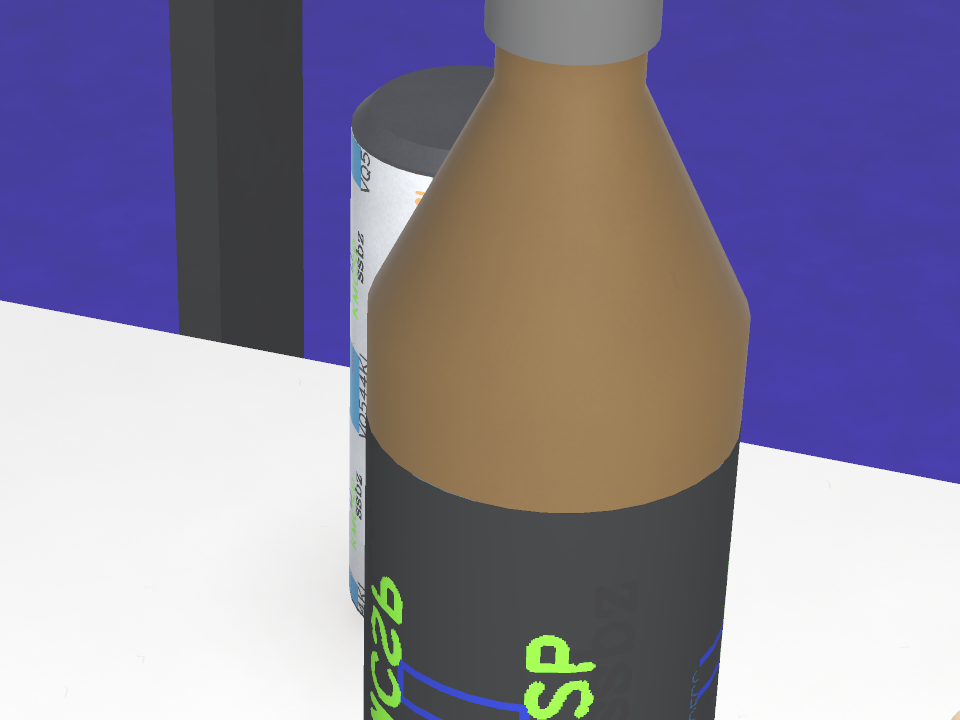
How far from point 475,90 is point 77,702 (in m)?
0.17

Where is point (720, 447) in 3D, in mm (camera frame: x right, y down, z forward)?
(43, 15, 478)

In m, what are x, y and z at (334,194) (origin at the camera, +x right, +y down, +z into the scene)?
(-0.138, -0.157, 2.566)

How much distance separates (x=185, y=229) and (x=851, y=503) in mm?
1075

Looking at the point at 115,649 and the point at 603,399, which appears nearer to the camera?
the point at 603,399

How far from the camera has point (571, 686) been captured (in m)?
0.48

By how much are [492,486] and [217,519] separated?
0.792 ft

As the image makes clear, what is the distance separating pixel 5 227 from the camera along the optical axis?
2489 millimetres

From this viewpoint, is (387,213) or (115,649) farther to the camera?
(115,649)

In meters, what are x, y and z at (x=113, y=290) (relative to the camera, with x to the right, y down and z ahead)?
(-0.324, -0.062, 2.392)

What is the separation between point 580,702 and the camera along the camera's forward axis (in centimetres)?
48.8

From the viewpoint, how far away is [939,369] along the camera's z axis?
2314mm

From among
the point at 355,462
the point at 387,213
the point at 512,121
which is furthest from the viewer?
the point at 355,462

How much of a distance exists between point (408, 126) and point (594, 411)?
0.497 ft

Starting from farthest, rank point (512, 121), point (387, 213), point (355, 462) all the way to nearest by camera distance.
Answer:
1. point (355, 462)
2. point (387, 213)
3. point (512, 121)

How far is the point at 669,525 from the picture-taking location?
18.71 inches

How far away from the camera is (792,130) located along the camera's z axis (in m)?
2.72

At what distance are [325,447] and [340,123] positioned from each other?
1992 mm

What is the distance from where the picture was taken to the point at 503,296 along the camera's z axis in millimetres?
456

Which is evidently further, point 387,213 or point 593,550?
point 387,213

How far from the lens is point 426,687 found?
49.5 centimetres

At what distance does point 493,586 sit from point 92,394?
0.29m

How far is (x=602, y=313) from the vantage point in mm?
455
